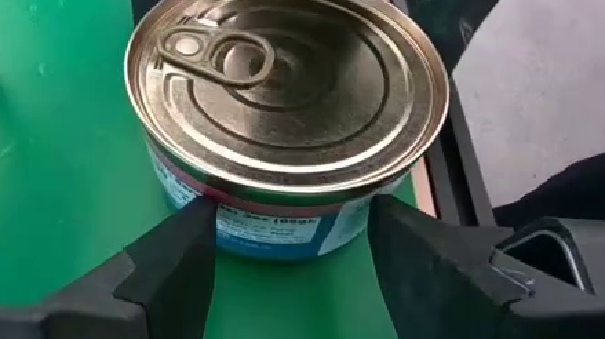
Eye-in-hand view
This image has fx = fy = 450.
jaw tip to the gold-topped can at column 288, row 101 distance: 2.7 centimeters
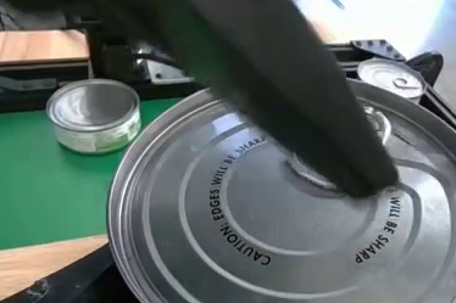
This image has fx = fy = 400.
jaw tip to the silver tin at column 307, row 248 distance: 3.2 centimeters
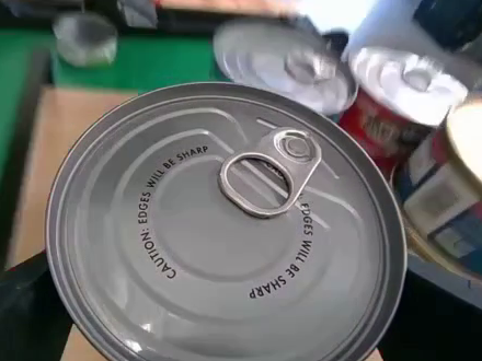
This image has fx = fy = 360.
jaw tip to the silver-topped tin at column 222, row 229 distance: 2.8 centimeters
